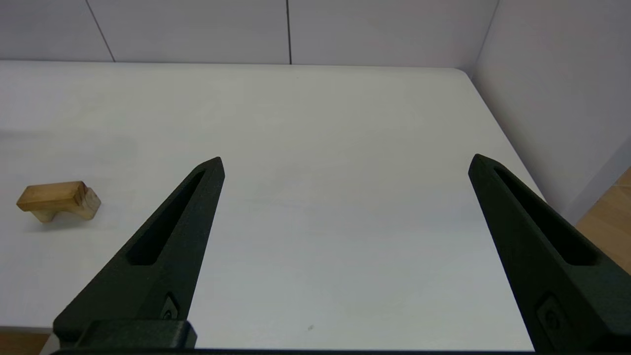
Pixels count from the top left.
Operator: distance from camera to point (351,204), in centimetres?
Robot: 41.5
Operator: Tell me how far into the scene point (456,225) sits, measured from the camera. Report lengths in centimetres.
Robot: 39.3
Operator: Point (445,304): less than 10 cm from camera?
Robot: no
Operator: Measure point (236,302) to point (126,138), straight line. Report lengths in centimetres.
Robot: 34.9
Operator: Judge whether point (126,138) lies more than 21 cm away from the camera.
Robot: yes
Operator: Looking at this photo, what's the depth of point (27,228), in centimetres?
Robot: 38.0
